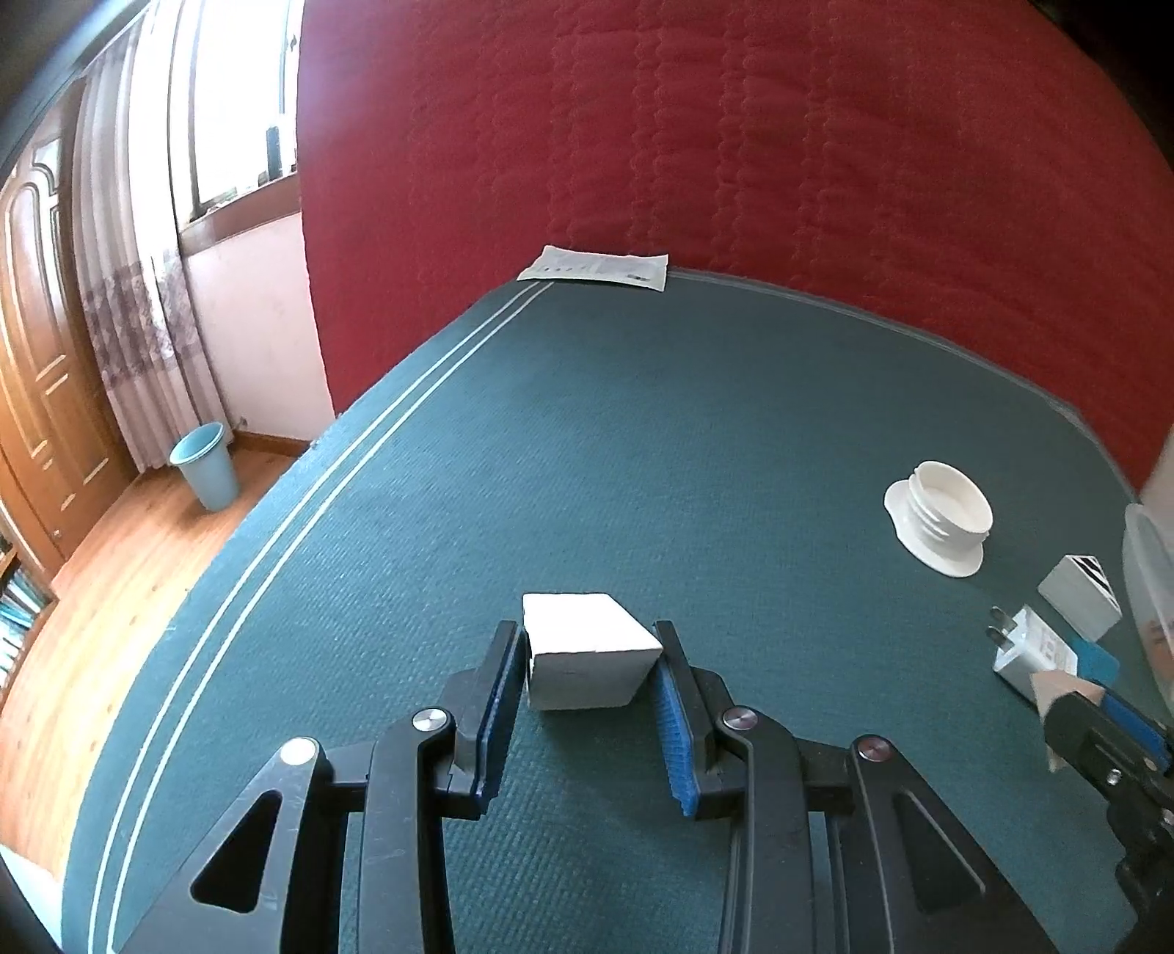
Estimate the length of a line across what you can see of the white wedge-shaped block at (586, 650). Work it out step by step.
True size ≈ 3.2 cm
Edges: (531, 652), (662, 648)
Size in pixels = √((662 - 531)² + (652 - 648)²) = 131 px
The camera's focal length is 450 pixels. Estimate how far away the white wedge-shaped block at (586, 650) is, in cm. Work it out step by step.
Distance = focal length · true size / size in pixels = 450 · 3.2 / 131 = 11.0 cm
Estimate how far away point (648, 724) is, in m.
0.125
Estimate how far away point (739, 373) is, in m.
0.278
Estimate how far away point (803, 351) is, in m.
0.310
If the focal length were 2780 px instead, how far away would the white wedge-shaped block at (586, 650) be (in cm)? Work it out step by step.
Distance = focal length · true size / size in pixels = 2780 · 3.2 / 131 = 67.9 cm
